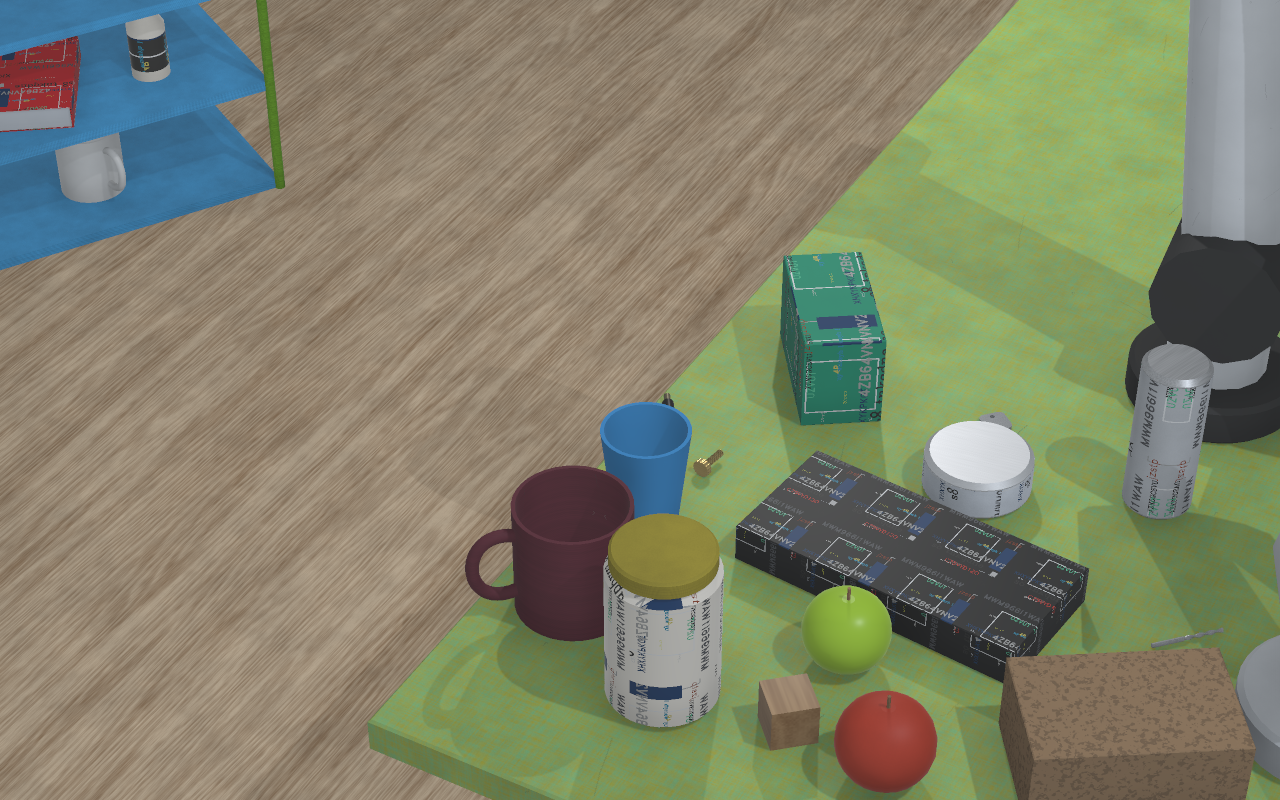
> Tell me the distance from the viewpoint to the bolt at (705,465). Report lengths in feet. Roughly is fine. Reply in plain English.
Looks like 6 feet.
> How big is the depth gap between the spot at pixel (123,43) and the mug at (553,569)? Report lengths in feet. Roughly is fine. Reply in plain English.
Depth difference is 6 feet.
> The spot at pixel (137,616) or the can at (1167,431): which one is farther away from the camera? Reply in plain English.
My answer is the spot at pixel (137,616).
